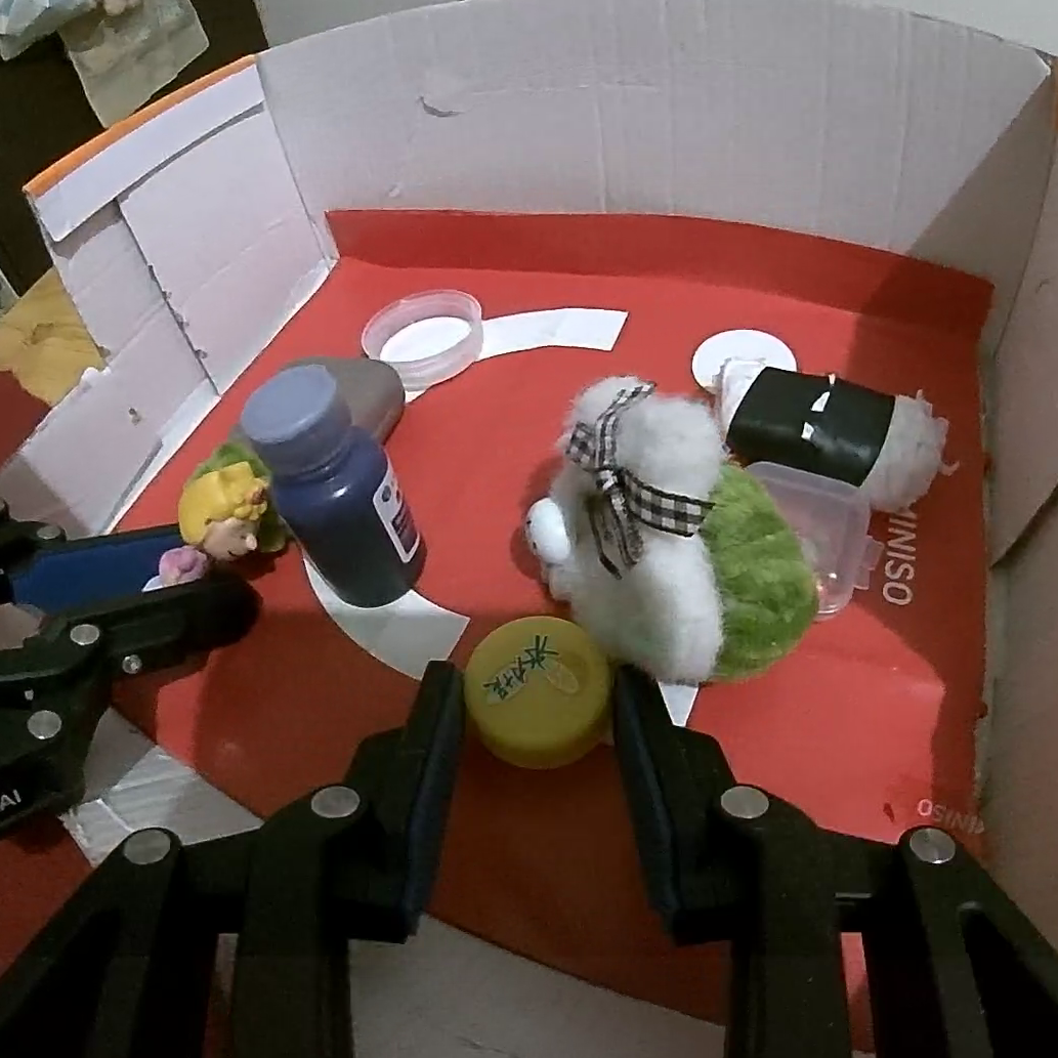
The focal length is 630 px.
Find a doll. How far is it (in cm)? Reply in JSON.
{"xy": [667, 548], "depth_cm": 10.1}
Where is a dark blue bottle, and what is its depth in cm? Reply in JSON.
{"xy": [336, 493], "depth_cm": 12.4}
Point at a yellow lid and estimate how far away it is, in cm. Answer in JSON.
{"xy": [536, 682], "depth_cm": 11.9}
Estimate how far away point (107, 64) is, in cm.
74.1
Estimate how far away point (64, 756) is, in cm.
8.4
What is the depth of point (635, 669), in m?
0.11
